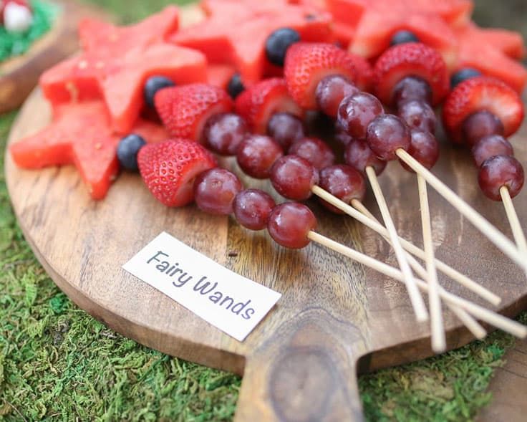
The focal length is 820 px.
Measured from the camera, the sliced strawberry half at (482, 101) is 15.8 in away.
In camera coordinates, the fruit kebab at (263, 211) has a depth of 14.2 in.
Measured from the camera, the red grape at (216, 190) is 14.6 in away.
